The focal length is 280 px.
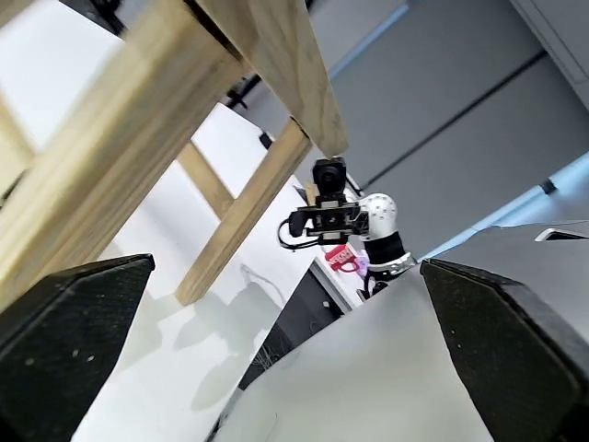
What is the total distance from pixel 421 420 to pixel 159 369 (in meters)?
0.210

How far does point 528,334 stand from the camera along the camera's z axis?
0.186 ft

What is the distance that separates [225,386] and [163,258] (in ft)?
0.508

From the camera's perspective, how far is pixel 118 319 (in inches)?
3.15

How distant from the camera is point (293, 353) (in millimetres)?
235

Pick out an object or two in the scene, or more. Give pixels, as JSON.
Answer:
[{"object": "crossbar", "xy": [207, 180]}]

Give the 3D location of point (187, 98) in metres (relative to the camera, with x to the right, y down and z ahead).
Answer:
(-0.048, -0.064, 0.126)

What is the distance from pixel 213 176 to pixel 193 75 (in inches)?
8.28

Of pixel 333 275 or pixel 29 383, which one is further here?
pixel 333 275

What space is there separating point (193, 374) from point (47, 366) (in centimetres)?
23.0

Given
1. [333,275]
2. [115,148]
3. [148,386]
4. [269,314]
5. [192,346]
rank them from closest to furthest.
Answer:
[115,148]
[148,386]
[192,346]
[269,314]
[333,275]

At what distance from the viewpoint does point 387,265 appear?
1.421 ft

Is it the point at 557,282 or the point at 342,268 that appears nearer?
the point at 557,282

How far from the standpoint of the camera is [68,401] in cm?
6.0

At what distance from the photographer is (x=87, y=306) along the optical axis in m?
0.068

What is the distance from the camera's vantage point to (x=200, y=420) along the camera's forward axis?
0.770ft

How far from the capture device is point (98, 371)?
0.234 ft

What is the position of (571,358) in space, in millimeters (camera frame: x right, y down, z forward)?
(50, 21, 49)
